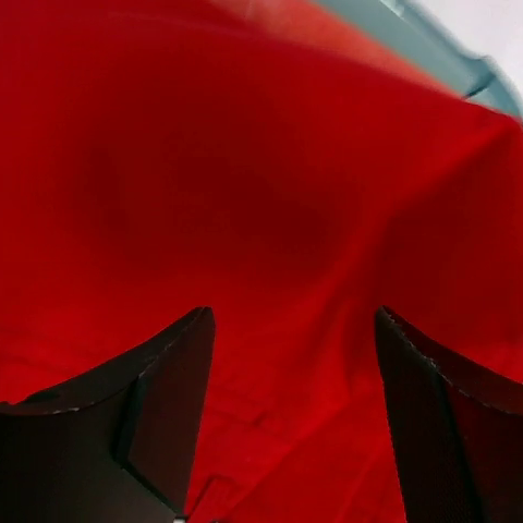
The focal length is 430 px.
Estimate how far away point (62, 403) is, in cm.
6.8
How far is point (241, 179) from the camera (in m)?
0.19
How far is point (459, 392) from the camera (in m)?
0.08
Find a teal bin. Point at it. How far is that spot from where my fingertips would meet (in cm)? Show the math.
Where the fingertips would meet: at (290, 317), depth ≈ 14.9 cm
Teal bin: at (397, 22), depth ≈ 20.5 cm
Ahead = object depth - fingertip depth = 20.5 - 14.9 = 5.6 cm
Right of the fingertips ≈ 5.2 cm
Down from the fingertips ≈ -13.6 cm
Total distance = √(ahead² + right² + down²) = √(5.6² + 5.2² + (-13.6)²) = 15.6 cm
